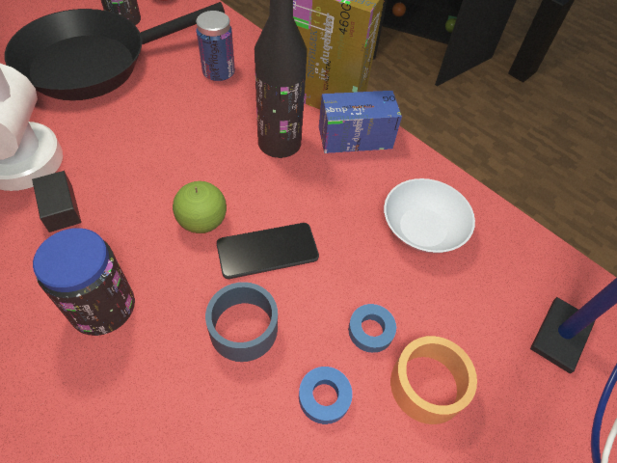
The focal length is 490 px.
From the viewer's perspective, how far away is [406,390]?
1.911ft

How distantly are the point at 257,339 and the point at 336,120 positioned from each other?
0.378 m

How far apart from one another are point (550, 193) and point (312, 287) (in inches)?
58.55

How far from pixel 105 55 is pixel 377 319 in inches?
28.80

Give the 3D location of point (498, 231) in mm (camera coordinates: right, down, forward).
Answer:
(301, -1, 782)

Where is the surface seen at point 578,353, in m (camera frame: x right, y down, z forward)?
(0.359, 0.162, 0.656)

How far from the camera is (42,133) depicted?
31.33 inches

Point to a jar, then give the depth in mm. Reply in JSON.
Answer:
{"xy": [215, 45], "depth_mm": 874}

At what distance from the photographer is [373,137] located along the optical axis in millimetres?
838

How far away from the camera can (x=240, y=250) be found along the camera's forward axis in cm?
72.5

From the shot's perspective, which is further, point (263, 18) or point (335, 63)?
point (263, 18)

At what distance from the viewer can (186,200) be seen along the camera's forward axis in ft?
2.281

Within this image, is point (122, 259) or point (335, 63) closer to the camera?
point (122, 259)

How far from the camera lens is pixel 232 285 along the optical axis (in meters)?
0.647

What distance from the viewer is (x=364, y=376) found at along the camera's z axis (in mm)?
638

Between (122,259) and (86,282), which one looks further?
(122,259)

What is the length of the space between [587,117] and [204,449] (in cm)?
215.8

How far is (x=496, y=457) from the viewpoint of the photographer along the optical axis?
1.940ft
